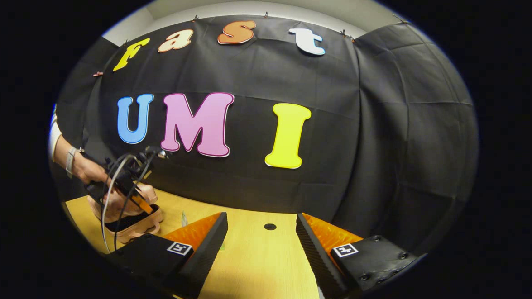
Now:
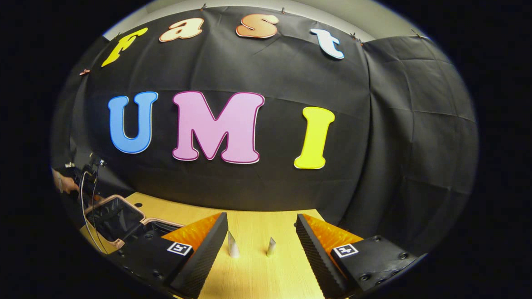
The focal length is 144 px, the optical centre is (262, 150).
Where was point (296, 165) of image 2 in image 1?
[267, 162]
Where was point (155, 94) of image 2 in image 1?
[152, 96]
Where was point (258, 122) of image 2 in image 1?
[228, 118]
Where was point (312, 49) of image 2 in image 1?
[288, 48]
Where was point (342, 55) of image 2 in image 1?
[323, 51]
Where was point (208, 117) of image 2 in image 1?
[188, 114]
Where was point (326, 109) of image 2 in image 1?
[300, 106]
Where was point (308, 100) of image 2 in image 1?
[280, 97]
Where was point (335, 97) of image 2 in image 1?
[313, 94]
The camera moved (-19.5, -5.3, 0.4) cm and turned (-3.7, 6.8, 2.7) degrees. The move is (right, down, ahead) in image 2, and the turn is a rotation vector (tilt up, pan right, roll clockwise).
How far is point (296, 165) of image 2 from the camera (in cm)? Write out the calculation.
Match in image 1: (267, 162)
Lens distortion: small
Without the rotation = (267, 162) rotated by (3.7, -6.8, -2.7) degrees = (250, 153)
Parallax in x = 250 − 296 = -46 px
Pixels from centre = 250 − 262 = -12 px
Depth = (focal length × move right − pixels from centre × move ahead) ÷ parallax = (144 × (-19.5) − (-12) × 0.4) ÷ (-46) = (-2808 − (-4.8)) ÷ (-46) = -2803.2 ÷ (-46) = 60.9 cm
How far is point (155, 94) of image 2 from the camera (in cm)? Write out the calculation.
Match in image 1: (152, 96)
Lens distortion: too large to triangulate
Estimated depth ≈ 42.4 cm
